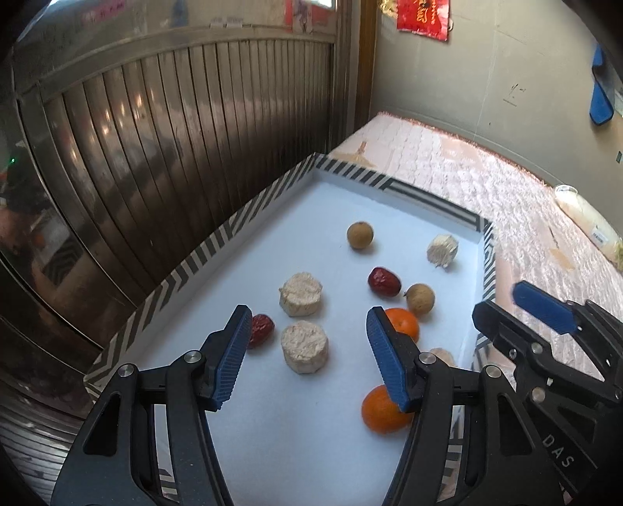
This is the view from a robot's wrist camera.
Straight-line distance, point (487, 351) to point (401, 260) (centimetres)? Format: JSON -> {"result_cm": 11.6}
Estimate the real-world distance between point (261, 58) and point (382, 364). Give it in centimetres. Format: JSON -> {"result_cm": 41.1}
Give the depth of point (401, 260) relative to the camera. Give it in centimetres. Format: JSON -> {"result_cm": 21.1}
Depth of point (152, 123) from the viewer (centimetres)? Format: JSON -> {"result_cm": 18.7}
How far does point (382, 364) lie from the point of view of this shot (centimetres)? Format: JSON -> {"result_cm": 9.1}
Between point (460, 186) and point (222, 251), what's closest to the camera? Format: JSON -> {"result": "point (222, 251)"}
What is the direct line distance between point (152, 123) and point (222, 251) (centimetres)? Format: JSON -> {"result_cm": 16.4}
